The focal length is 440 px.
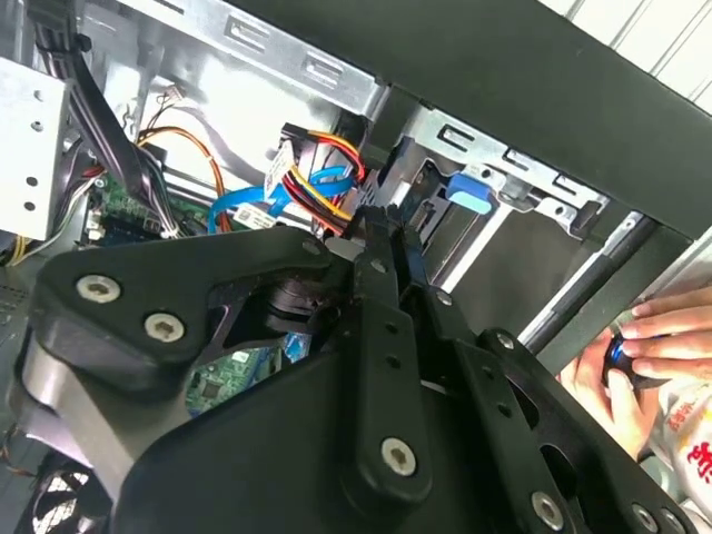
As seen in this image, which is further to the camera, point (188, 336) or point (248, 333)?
point (248, 333)

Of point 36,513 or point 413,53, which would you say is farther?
point 36,513

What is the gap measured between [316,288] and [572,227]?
117mm

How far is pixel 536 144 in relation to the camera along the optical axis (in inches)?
5.49

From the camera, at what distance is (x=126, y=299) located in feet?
0.228

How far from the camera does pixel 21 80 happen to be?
128 millimetres

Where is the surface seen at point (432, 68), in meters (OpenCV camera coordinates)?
(0.022, -0.056, 0.125)

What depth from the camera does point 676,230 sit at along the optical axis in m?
0.161

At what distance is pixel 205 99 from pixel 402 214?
0.182 m

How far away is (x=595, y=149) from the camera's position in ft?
0.465

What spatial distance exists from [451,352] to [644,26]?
0.998 feet

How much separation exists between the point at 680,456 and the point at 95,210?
78.4 cm

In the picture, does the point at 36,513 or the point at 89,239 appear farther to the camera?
the point at 36,513

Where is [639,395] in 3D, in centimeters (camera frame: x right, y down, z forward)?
(28.2, 12.9, 43.1)

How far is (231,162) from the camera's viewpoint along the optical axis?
311 millimetres

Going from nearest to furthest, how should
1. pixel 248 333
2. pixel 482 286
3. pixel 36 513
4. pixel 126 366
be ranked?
pixel 126 366 → pixel 248 333 → pixel 482 286 → pixel 36 513

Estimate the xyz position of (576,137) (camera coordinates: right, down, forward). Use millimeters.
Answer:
(71, -41, 139)

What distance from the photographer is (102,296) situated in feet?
0.223

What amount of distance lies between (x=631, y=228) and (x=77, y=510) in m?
0.406

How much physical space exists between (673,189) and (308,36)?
132mm

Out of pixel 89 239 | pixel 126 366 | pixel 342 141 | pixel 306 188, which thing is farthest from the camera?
pixel 89 239

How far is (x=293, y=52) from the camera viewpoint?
12.2cm

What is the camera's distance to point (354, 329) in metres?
0.088
